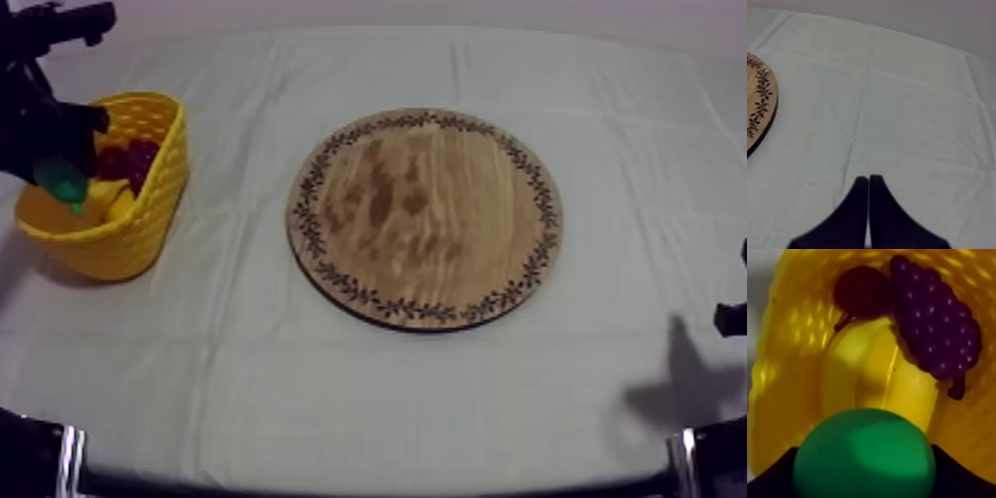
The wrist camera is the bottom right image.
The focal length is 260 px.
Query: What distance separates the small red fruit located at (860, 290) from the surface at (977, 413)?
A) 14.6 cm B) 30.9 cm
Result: A
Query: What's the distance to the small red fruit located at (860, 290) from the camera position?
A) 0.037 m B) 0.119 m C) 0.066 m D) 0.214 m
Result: D
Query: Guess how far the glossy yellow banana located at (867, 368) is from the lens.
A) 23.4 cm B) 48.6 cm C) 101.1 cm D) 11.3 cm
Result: A
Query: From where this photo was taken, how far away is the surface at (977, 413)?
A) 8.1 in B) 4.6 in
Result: A
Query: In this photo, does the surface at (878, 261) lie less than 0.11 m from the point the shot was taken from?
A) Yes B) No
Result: B
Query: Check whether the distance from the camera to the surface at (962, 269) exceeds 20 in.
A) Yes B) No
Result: B
